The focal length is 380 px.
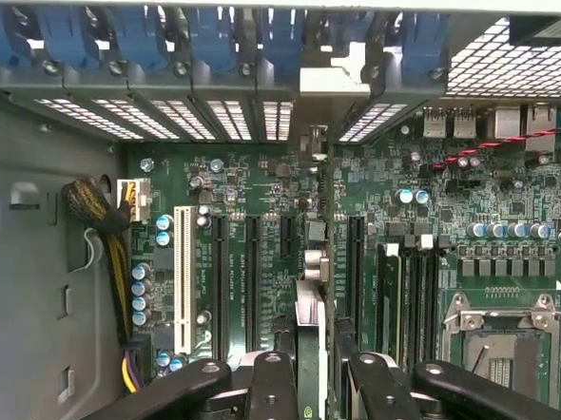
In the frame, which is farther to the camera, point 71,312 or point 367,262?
point 367,262

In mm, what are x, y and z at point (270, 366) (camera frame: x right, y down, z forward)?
(-3, 43, 101)

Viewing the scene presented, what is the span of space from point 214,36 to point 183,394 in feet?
0.307

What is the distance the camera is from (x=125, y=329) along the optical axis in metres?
0.223

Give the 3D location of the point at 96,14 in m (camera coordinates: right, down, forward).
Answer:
(-0.052, -0.055, 0.107)

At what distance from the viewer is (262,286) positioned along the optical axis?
0.752 feet

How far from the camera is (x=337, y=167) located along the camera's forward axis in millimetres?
230

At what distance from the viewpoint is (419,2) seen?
7.9cm

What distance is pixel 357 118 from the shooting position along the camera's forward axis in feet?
0.514

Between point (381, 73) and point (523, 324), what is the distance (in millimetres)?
201

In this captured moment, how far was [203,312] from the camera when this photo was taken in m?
0.227

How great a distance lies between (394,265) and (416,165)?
0.219ft

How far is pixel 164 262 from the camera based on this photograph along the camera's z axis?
0.223m

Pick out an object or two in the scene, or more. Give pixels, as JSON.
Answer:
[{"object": "GPU", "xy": [310, 365]}]

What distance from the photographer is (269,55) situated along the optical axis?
4.39 inches

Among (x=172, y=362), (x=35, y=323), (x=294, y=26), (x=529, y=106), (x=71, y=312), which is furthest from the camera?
(x=172, y=362)

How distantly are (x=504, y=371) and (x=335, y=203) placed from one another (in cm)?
15.2

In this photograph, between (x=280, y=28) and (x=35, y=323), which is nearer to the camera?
(x=280, y=28)
